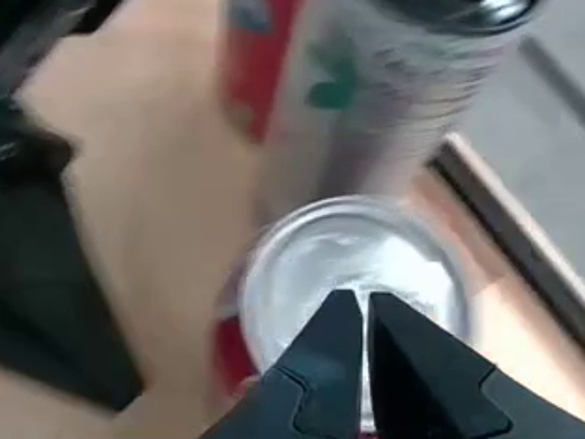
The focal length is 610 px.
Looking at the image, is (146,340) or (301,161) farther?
(146,340)

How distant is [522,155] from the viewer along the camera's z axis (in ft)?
5.138

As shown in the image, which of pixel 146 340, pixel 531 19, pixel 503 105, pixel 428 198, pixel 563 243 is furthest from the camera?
pixel 503 105

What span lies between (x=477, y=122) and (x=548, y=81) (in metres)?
0.297

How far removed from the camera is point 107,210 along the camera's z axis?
26.5cm

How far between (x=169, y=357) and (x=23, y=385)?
0.177 feet

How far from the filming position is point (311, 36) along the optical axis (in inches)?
6.12

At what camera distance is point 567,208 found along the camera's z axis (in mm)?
1520

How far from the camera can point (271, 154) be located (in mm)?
215

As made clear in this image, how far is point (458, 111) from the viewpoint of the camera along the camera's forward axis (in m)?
0.161

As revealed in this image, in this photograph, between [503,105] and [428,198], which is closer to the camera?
[428,198]

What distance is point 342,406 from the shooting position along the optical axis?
6.5 centimetres

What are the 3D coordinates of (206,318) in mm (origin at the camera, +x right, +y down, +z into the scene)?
(-35, 41, 252)

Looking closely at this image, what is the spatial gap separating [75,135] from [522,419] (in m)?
0.254

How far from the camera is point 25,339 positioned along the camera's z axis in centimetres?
15.3

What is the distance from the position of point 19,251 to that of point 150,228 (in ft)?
0.375

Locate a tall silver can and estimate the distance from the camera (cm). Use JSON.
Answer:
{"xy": [415, 17], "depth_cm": 13.2}

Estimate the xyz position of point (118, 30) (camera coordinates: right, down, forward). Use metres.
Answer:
(-0.086, -0.094, 0.305)
